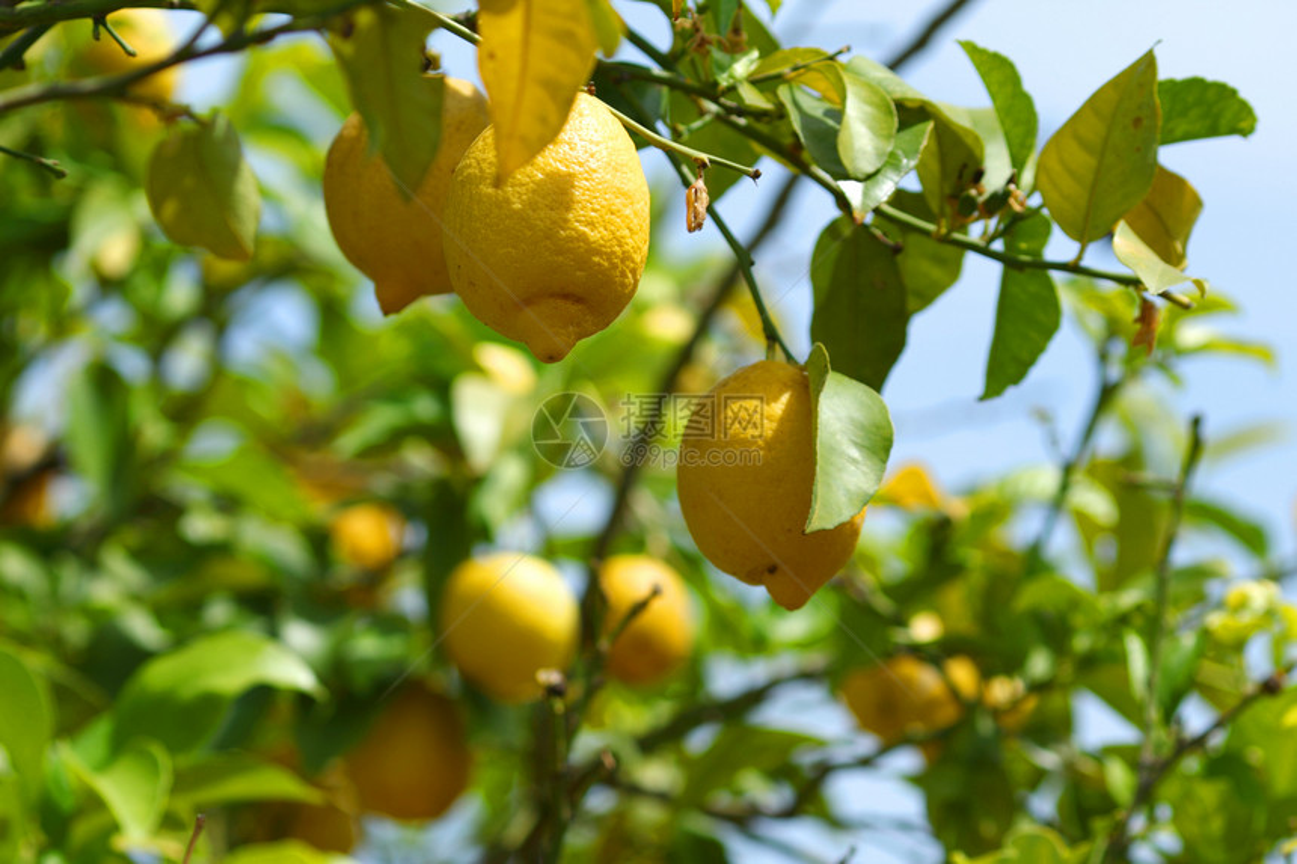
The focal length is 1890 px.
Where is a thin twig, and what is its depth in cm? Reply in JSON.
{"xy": [1155, 656], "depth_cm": 82.0}
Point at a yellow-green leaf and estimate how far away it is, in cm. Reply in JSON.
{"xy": [1103, 154], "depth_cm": 62.0}
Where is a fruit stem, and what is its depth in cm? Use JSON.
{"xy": [1017, 258], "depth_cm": 64.5}
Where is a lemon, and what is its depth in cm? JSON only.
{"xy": [549, 232], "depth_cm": 57.1}
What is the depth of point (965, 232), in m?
0.66
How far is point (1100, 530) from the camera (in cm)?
107.2
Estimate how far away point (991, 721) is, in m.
0.92
